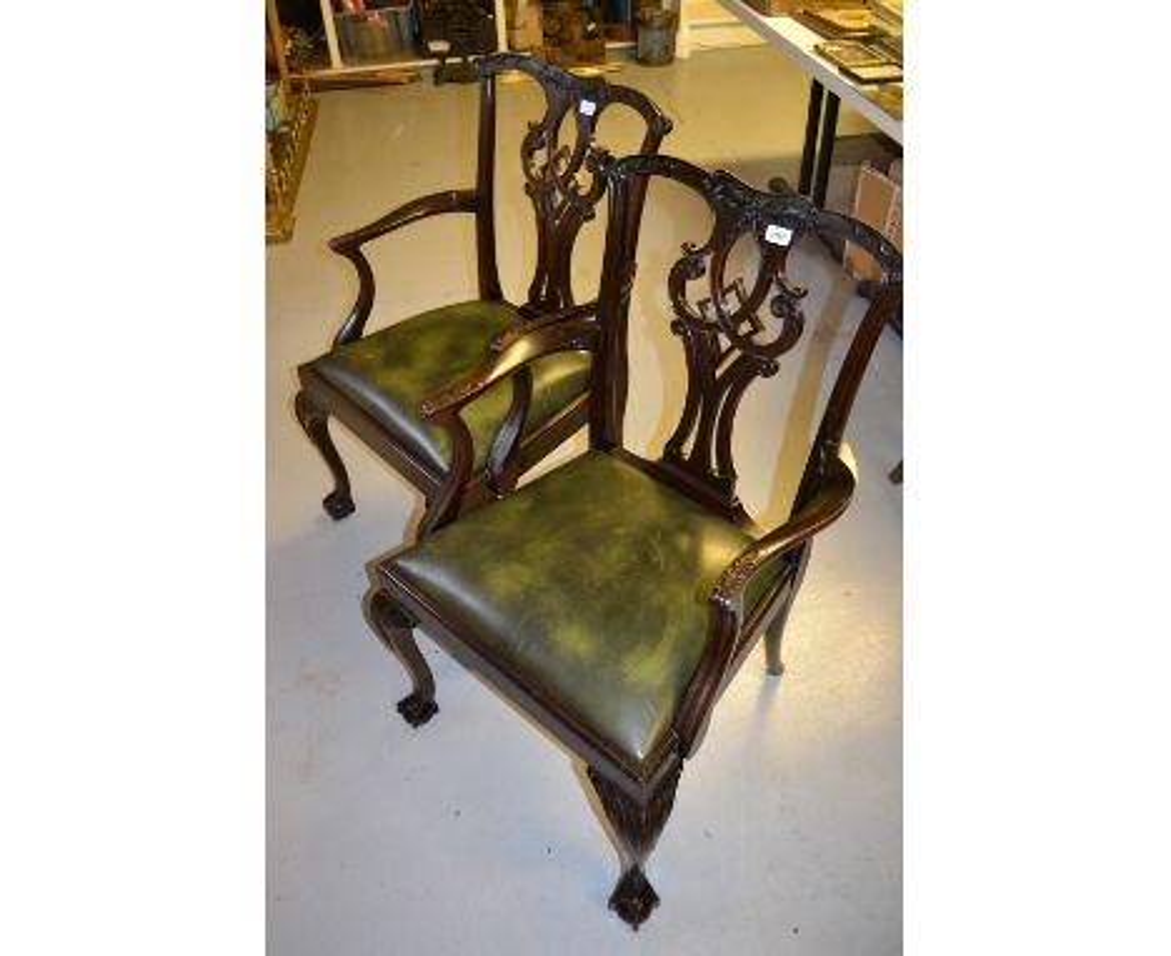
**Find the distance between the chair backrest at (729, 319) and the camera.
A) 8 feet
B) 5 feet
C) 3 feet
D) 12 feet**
B) 5 feet

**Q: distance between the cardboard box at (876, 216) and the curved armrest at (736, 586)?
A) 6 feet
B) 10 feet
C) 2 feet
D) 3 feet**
A) 6 feet

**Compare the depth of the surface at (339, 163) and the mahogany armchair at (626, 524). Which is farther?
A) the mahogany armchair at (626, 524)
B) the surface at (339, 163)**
B) the surface at (339, 163)

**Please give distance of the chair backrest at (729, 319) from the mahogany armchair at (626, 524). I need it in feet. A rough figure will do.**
1 foot

